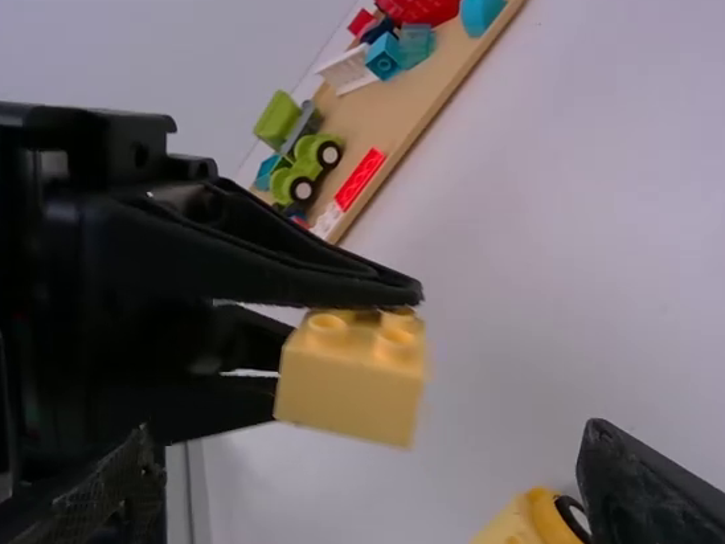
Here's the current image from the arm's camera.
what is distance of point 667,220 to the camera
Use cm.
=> 26.4 centimetres
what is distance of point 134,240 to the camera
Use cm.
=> 11.7 centimetres
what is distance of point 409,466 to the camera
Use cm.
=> 32.1 centimetres
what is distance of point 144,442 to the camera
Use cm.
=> 9.2 centimetres
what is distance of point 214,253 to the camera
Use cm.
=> 12.2 centimetres
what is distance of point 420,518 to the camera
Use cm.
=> 29.9 centimetres
